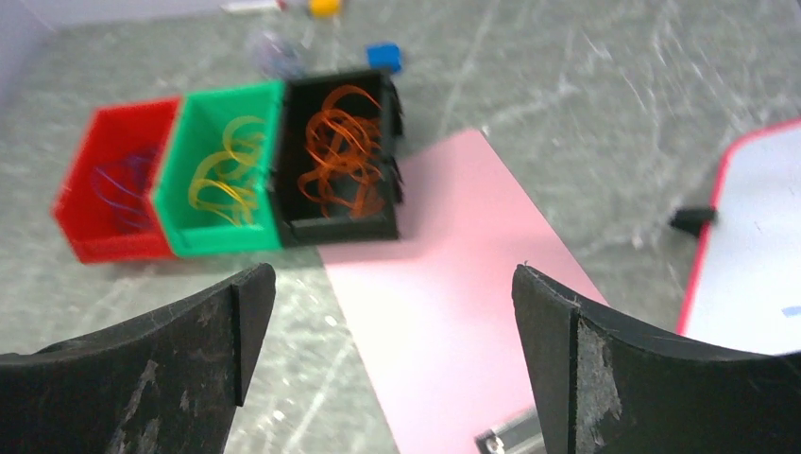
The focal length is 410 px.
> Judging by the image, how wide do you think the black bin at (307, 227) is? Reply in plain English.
Side to side, the width of the black bin at (307, 227) is about 12.0 cm.
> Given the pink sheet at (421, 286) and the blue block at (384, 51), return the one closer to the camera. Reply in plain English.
Comparing the pink sheet at (421, 286) with the blue block at (384, 51), the nearer to the camera is the pink sheet.
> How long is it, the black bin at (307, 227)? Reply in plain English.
The real-world length of the black bin at (307, 227) comes to approximately 18.0 cm.
